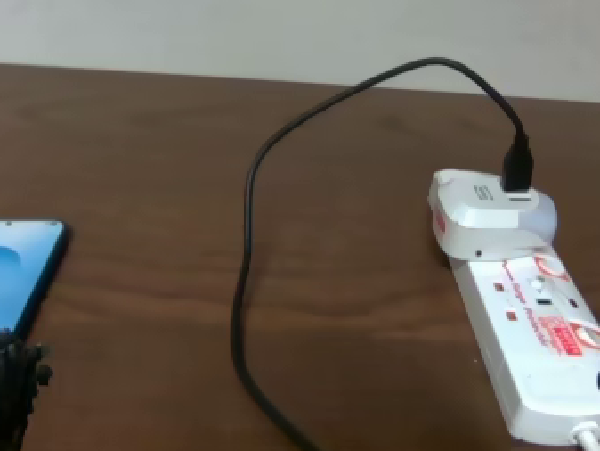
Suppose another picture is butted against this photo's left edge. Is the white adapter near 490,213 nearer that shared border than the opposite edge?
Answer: No
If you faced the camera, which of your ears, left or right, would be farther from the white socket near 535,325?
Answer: Right
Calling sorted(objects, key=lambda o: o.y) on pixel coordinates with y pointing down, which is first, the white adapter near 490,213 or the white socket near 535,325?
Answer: The white adapter
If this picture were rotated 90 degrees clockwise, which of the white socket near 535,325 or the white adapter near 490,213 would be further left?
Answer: The white socket
